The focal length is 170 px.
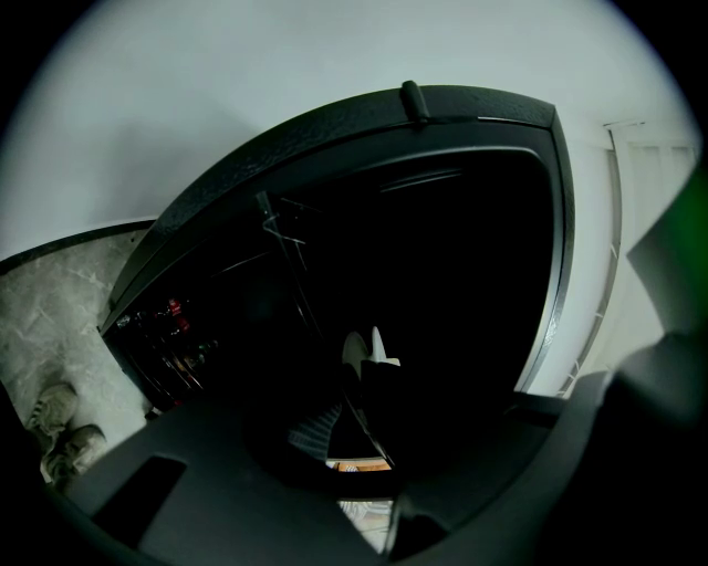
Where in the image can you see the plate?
(356,353)

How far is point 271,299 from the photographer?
0.418 metres
